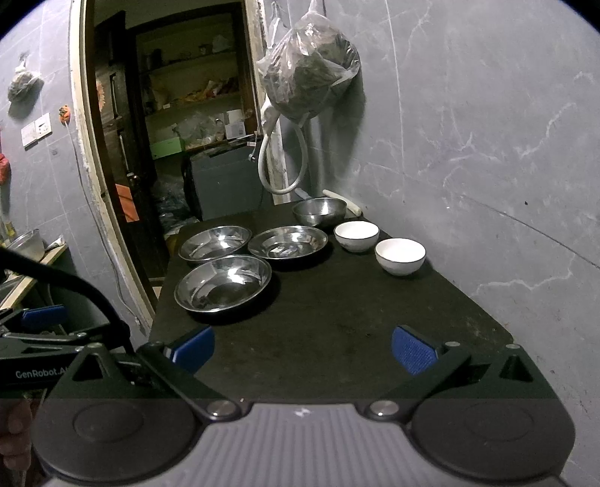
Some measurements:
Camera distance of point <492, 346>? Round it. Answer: I'd say 28 centimeters.
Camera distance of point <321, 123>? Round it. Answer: I'd say 81 centimeters.
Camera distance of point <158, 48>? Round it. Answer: I'd say 155 centimeters.
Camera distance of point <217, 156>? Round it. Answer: I'd say 129 centimeters.
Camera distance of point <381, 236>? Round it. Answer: I'd say 59 centimeters.
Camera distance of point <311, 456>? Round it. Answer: I'd say 4 centimeters.
